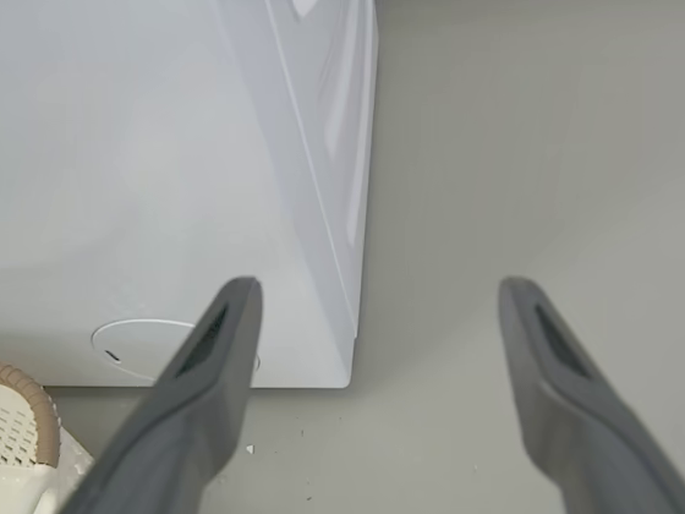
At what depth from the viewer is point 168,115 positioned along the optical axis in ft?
0.798

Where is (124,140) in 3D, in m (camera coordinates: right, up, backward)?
(-0.091, 0.049, -0.256)

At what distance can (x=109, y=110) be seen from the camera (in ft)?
0.798

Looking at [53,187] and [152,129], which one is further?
[53,187]

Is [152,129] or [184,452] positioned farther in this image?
[152,129]

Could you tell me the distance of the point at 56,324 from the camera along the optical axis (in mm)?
400

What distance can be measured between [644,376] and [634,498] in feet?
1.457

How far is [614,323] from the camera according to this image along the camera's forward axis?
49.1cm

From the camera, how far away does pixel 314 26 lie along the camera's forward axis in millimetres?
366

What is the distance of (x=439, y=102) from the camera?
68.5 centimetres

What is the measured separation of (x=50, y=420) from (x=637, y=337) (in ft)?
1.402

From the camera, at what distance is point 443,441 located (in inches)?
18.00

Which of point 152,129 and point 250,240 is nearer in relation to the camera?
point 152,129

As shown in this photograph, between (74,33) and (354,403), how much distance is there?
35.1 centimetres

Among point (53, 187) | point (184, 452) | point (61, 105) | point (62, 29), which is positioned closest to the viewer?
point (184, 452)

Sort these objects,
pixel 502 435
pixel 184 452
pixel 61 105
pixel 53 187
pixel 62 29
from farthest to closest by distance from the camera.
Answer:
pixel 502 435, pixel 53 187, pixel 61 105, pixel 62 29, pixel 184 452

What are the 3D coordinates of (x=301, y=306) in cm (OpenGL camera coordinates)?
(-2.5, -2.9, -36.4)

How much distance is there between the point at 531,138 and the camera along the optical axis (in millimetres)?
628

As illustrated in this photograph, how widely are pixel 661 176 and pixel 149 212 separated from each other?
19.30 inches

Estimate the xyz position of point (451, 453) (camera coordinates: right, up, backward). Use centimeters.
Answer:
(8.2, -14.8, -45.2)

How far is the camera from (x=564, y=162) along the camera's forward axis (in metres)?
0.602

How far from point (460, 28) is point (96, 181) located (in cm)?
60.5

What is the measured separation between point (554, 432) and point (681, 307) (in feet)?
1.561
